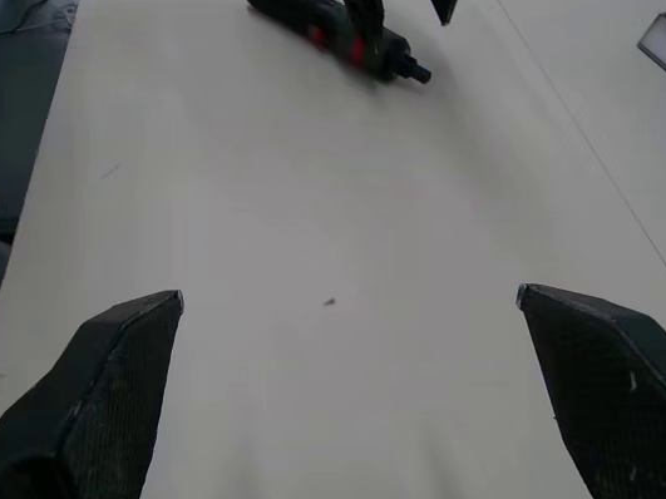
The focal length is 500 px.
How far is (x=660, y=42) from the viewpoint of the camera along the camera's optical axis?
471 millimetres

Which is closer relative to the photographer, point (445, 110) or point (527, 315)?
point (527, 315)

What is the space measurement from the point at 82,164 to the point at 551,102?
1.190 feet

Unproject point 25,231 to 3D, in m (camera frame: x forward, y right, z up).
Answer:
(0.262, -0.170, 0.010)

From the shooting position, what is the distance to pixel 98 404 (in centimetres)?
6.2

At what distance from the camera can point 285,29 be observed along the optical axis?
1.368ft

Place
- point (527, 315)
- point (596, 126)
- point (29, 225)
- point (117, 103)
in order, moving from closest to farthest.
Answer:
point (527, 315) < point (29, 225) < point (117, 103) < point (596, 126)

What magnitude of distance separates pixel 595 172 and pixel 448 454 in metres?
0.256

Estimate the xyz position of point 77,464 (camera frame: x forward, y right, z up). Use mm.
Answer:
(57, -31, -26)

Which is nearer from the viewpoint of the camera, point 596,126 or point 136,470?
point 136,470

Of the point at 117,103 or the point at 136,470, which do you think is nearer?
the point at 136,470

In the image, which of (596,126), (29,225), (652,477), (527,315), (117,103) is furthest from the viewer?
(596,126)

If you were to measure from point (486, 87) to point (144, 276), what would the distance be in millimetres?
311

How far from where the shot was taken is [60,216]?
273 millimetres

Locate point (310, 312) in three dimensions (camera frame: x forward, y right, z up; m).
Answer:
(0.257, -0.012, -0.034)

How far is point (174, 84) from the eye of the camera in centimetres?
35.3

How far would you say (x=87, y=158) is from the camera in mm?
299

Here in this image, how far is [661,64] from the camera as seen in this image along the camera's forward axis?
47.2 cm

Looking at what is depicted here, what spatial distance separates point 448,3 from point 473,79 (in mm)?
79

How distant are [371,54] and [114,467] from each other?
35.3 cm

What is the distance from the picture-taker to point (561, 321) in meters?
0.089

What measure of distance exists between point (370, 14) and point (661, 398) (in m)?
0.337

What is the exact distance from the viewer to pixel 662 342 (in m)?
0.072
